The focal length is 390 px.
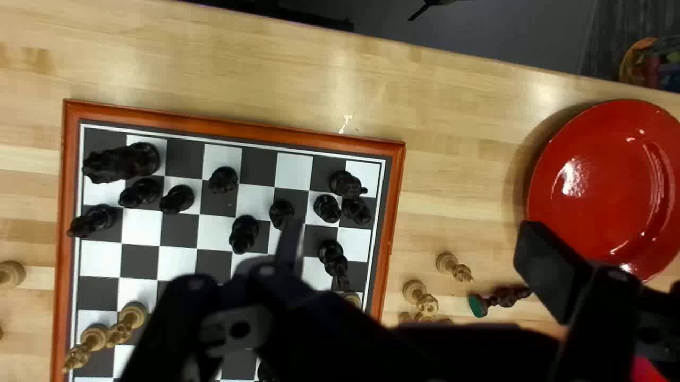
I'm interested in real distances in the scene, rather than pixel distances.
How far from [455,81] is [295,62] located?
19.3 centimetres

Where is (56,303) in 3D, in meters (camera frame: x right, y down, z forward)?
(-0.312, 0.123, 0.427)

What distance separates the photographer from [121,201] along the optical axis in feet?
1.266

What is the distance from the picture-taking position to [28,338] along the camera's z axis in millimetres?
439

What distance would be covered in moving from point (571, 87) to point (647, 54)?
1.197m

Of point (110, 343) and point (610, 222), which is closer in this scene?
point (110, 343)

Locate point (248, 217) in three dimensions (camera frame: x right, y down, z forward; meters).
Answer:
(-0.104, 0.030, 0.440)

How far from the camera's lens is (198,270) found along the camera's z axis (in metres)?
0.443

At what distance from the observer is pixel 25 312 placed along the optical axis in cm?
43.5

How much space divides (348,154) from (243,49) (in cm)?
16.4

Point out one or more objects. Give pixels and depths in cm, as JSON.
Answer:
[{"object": "red plate", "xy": [600, 185], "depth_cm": 52.5}, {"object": "chessboard", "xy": [234, 127], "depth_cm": 43.0}]

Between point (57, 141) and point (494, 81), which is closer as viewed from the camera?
point (57, 141)

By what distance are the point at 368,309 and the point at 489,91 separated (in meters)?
0.308

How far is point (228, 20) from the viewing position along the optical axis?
41.7 centimetres

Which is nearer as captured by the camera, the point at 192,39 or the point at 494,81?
the point at 192,39

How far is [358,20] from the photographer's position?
1.473m

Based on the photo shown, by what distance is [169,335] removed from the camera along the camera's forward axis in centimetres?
8.7

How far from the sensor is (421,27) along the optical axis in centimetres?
152.4
